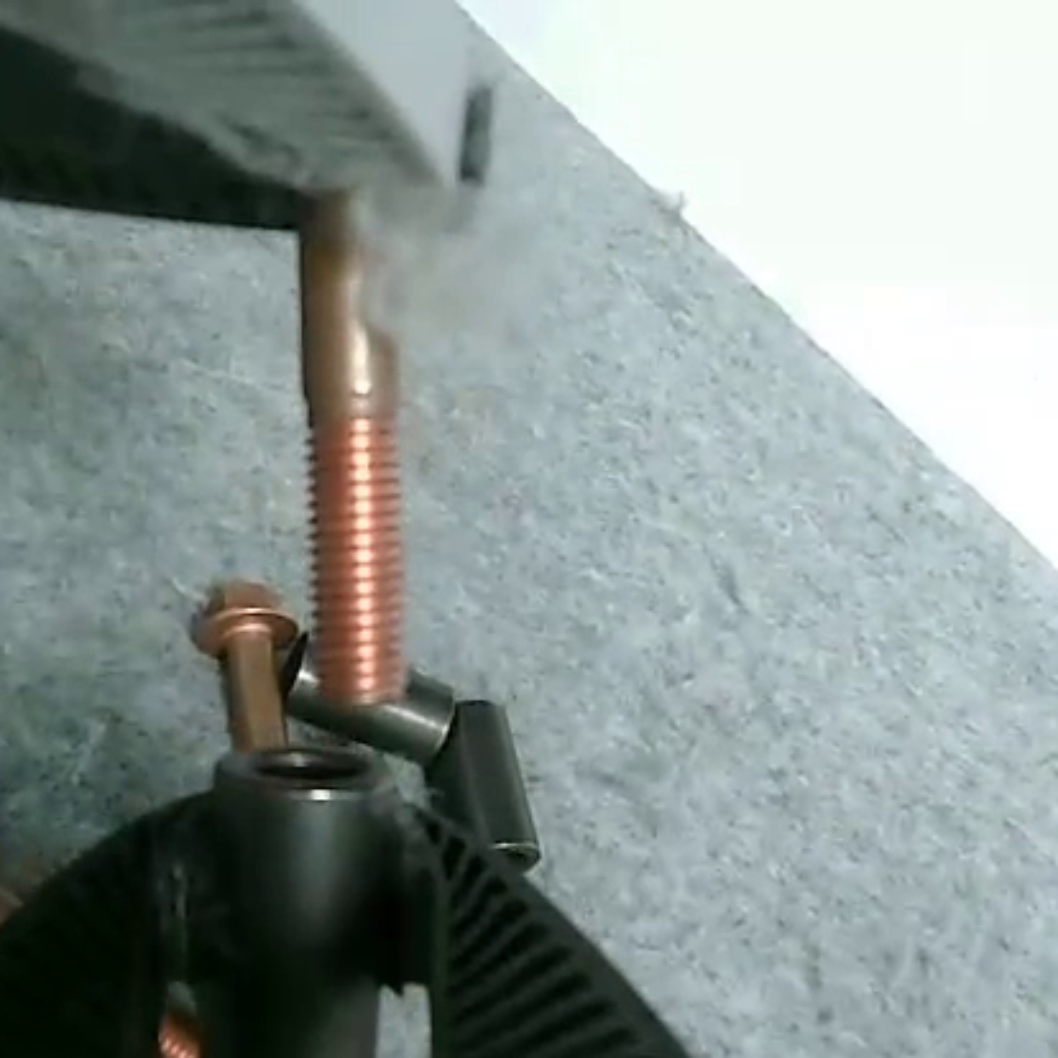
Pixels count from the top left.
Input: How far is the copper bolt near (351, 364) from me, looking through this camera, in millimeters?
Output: 113 mm
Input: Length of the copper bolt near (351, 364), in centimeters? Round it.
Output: 5 cm
